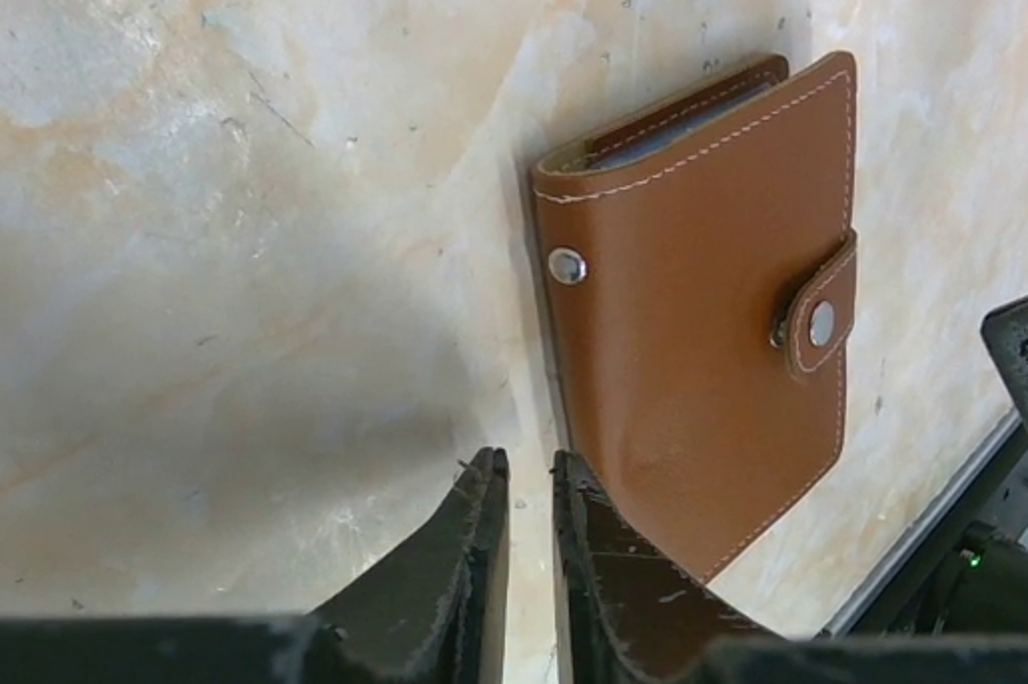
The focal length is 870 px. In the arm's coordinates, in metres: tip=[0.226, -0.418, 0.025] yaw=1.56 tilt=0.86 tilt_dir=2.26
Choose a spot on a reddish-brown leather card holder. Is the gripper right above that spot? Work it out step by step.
Reddish-brown leather card holder: pixel (693, 200)
Where the gripper would land: (482, 447)
Gap right in the image ~ 0.033 m
Gap up in the image ~ 0.044 m
Image right, in the arm's axes = (cos(yaw), sin(yaw)) = (cos(1.56), sin(1.56)) = (0.011, 1.000)
Image up, in the arm's axes = (-sin(yaw), cos(yaw)) = (-1.000, 0.011)
Move = gap right * image right + gap up * image up = 0.033 * (0.011, 1.000) + 0.044 * (-1.000, 0.011) = (-0.044, 0.033) m
Goal = tip + move = (0.226, -0.418) + (-0.044, 0.033) = (0.182, -0.385) m
Distance to move = sqrt((-0.044)**2 + 0.033**2) = 0.055 m
Lined up (within 0.02 m)? 0.055 >= 0.02, so no
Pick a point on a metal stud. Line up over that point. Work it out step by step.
Metal stud: pixel (565, 260)
Where the gripper would land: (482, 447)
Gap right in the image ~ 0.008 m
Gap up in the image ~ 0.036 m
Image right, in the arm's axes = (cos(yaw), sin(yaw)) = (cos(1.56), sin(1.56)) = (0.011, 1.000)
Image up, in the arm's axes = (-sin(yaw), cos(yaw)) = (-1.000, 0.011)
Move = gap right * image right + gap up * image up = 0.008 * (0.011, 1.000) + 0.036 * (-1.000, 0.011) = (-0.036, 0.008) m
Goal = tip + move = (0.226, -0.418) + (-0.036, 0.008) = (0.190, -0.410) m
Distance to move = sqrt((-0.036)**2 + 0.008**2) = 0.037 m
Lined up to begin with (within 0.02 m)? 0.037 >= 0.02, so no
